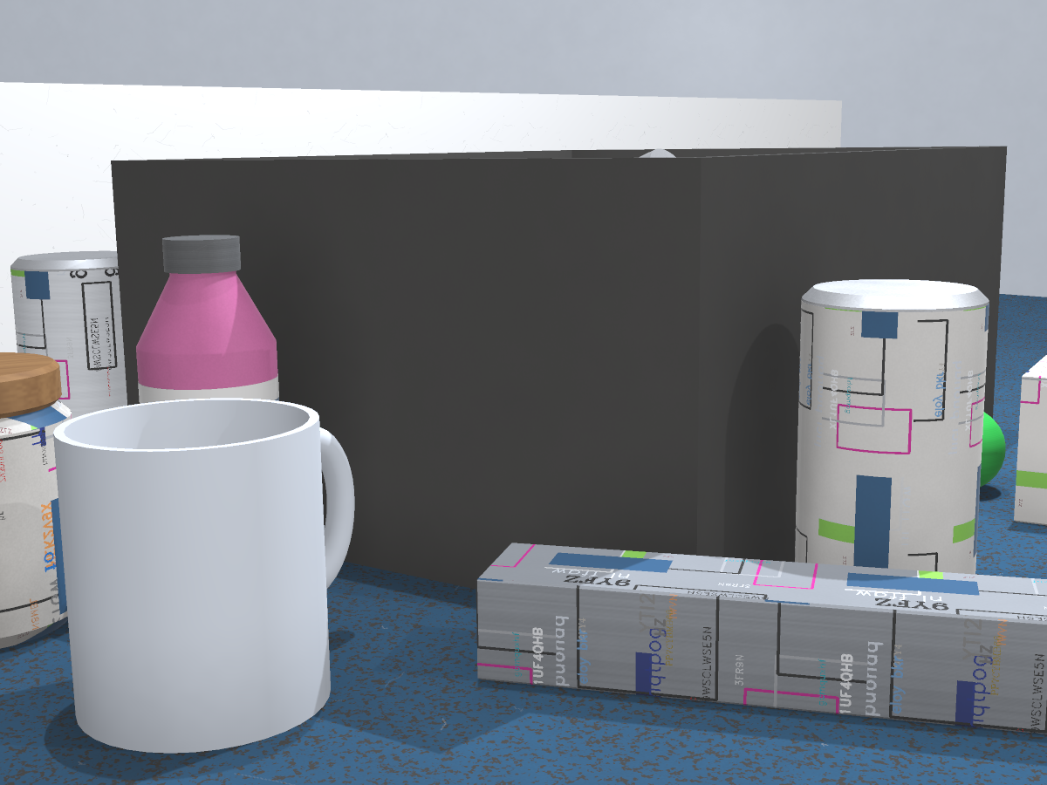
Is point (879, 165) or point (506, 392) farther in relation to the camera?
point (879, 165)

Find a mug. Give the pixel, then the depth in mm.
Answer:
(200, 569), 386 mm

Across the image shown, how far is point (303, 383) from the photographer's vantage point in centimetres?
57.1

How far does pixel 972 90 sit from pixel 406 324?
3.24 meters

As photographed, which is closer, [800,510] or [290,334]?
[800,510]

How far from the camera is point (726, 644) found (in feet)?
1.38

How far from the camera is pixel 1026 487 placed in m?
0.61

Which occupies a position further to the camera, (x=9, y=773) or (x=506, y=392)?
(x=506, y=392)

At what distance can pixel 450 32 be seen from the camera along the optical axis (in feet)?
11.67

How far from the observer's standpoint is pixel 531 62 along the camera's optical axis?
354.9cm

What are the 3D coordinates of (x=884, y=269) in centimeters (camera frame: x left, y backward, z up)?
(-16.7, -61.8, 5.7)

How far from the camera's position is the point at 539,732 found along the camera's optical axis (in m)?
0.41

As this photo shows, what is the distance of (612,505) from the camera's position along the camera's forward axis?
0.49 meters

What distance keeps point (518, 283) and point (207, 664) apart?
186mm

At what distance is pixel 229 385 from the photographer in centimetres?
52.1

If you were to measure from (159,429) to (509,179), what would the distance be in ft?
0.51

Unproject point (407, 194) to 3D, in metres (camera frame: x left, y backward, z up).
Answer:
(0.045, -0.524, 0.077)

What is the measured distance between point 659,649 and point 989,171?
444mm
